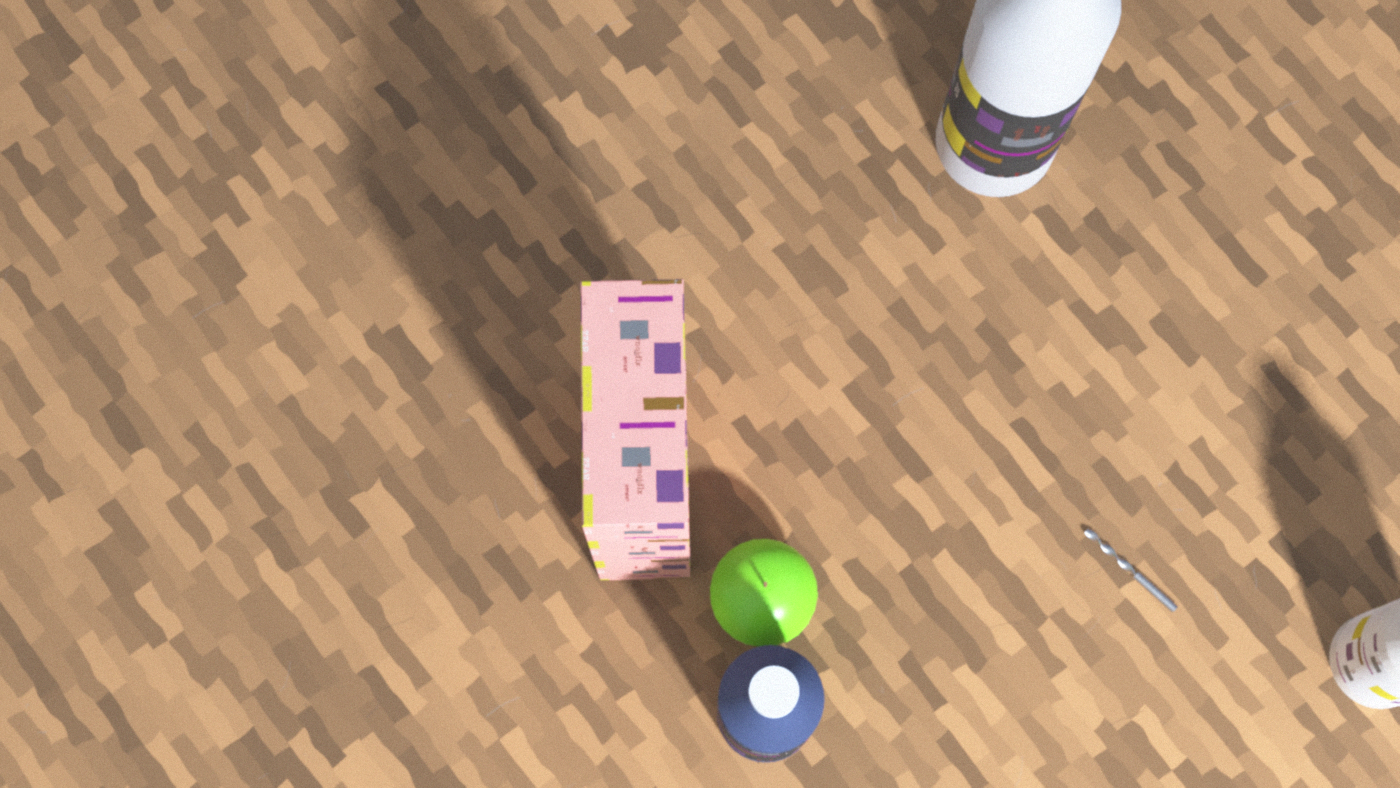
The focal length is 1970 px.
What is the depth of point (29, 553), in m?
1.37
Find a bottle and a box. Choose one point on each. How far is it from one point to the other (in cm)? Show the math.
Bottle: pixel (769, 703), depth ≈ 118.8 cm
Box: pixel (635, 428), depth ≈ 117.3 cm
Difference across the image ≈ 18.5 cm
Depth difference = 118.8 − 117.3 = 1.5 cm
Distance = √(difference across the image² + depth difference²) = √(18.5² + 1.5²) = 18.6 cm
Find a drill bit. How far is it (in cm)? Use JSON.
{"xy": [1137, 574], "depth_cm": 136.3}
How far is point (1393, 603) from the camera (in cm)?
126.7
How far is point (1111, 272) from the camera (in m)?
1.42
